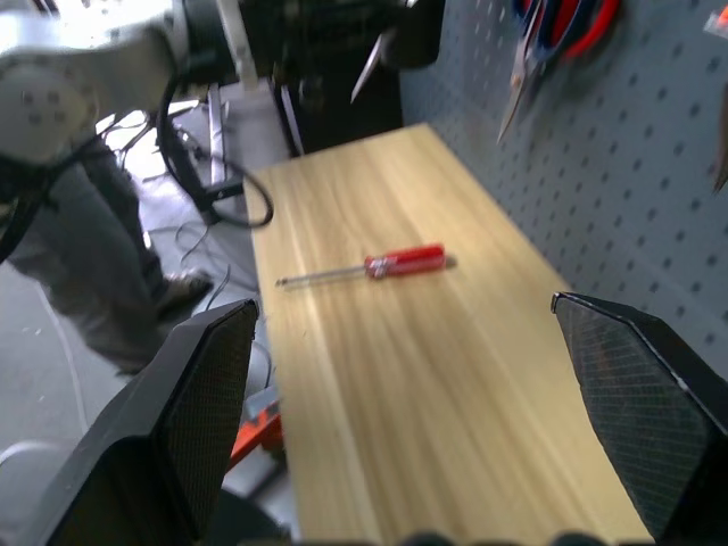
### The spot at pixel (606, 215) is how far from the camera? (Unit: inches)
Around 12.7in.

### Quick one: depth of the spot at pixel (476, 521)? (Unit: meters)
0.297m, roughly.

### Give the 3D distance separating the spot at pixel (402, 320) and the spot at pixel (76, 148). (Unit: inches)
About 11.1in.

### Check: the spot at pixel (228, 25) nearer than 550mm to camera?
Yes

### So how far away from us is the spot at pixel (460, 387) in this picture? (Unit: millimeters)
361mm from the camera.

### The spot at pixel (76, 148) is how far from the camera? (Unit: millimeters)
About 258mm from the camera.

